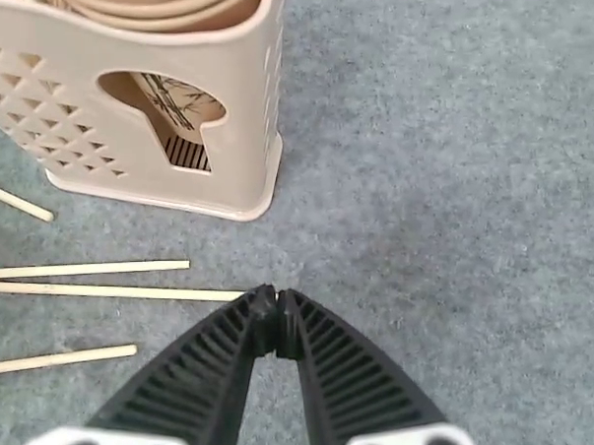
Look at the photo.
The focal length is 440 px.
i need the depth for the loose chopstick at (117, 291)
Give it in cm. It's about 26.3 cm away.
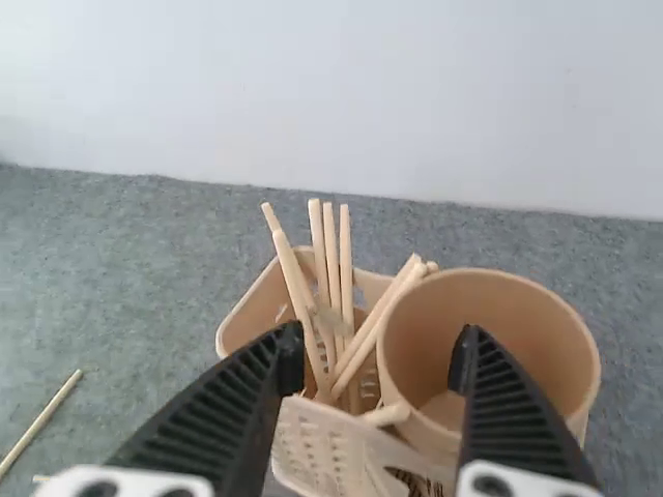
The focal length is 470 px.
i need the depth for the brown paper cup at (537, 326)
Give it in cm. It's about 18.9 cm away.
